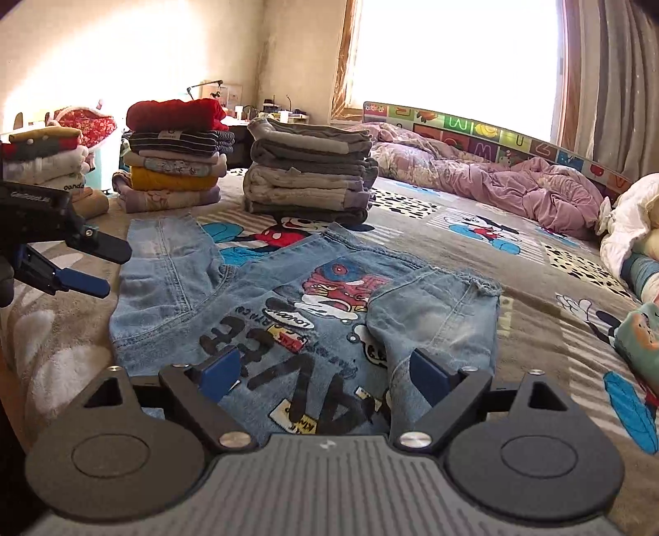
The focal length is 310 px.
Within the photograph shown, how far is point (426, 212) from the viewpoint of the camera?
31.66 inches

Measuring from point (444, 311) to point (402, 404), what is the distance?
0.500 ft

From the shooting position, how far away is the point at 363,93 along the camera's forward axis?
1.761 metres

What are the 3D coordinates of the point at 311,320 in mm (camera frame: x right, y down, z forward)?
(-11, 33, 243)

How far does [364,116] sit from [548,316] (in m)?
1.757

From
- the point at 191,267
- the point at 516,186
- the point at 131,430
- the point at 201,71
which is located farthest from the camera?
the point at 201,71

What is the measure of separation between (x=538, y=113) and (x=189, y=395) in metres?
2.028

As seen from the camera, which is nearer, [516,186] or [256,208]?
[256,208]

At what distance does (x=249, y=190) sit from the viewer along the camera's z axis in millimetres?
563

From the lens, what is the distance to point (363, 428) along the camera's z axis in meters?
0.169

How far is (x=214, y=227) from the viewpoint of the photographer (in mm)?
475

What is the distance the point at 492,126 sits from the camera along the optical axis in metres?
1.367

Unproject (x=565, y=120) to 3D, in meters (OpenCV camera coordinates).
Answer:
(1.339, -0.882, 1.144)

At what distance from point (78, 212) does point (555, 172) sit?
5.877 ft

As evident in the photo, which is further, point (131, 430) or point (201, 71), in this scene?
point (201, 71)

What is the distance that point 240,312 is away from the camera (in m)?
0.253

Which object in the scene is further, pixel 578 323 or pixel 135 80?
pixel 135 80

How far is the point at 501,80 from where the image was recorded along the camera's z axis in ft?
4.304

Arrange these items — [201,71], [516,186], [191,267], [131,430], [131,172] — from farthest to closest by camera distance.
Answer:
[201,71], [516,186], [131,172], [191,267], [131,430]

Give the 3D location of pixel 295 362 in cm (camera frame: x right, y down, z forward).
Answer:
(-2.1, 5.8, 20.6)

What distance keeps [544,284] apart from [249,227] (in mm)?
530

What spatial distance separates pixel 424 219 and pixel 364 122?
132.1 centimetres

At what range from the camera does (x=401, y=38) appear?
1494 mm
